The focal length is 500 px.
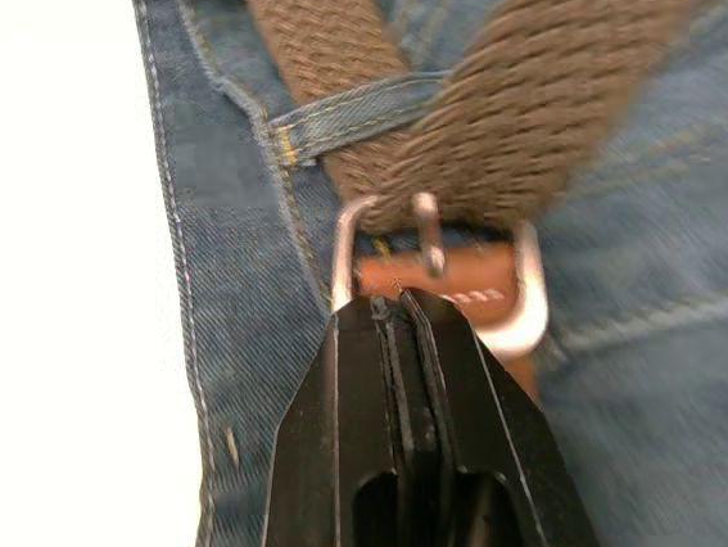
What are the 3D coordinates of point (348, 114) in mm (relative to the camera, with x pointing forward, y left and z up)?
(117, 4, 37)

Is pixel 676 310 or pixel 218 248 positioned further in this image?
pixel 218 248

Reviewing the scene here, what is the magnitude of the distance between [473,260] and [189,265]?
0.072 m

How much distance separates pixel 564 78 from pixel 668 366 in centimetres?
5.8

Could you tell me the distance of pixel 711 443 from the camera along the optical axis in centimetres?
9.0

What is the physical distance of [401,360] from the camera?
6.9 cm

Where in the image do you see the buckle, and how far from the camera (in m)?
(443, 275), 0.097 m

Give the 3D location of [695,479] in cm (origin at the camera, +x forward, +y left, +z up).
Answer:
(8.8, -5.8, -3.6)

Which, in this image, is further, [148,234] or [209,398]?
[148,234]

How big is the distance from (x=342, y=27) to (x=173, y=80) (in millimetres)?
65

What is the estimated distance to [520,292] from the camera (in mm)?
95

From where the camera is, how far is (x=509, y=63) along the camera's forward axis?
74mm

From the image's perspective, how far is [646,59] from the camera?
0.074m

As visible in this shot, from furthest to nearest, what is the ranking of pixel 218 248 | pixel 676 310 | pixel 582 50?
pixel 218 248 > pixel 676 310 > pixel 582 50

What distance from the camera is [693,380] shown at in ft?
0.308

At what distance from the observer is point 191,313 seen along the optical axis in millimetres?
122

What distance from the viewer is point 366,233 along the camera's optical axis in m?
0.103
